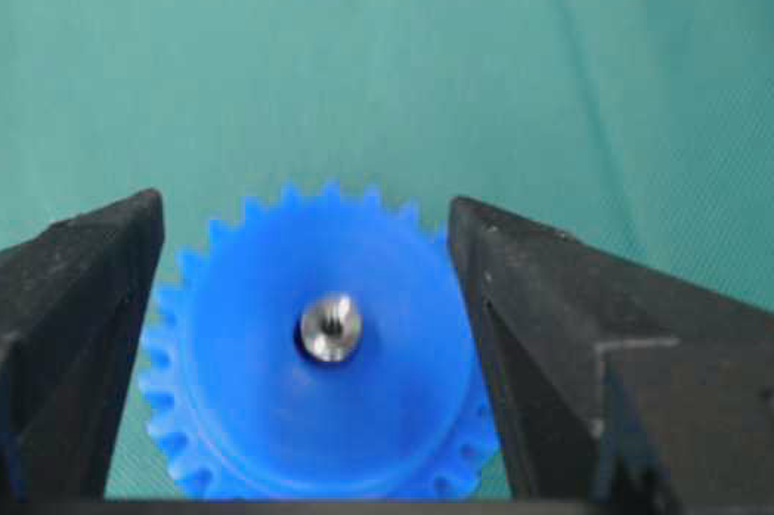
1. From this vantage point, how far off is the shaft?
187mm
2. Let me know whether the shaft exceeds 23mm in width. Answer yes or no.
No
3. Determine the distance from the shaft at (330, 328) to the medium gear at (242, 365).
18mm
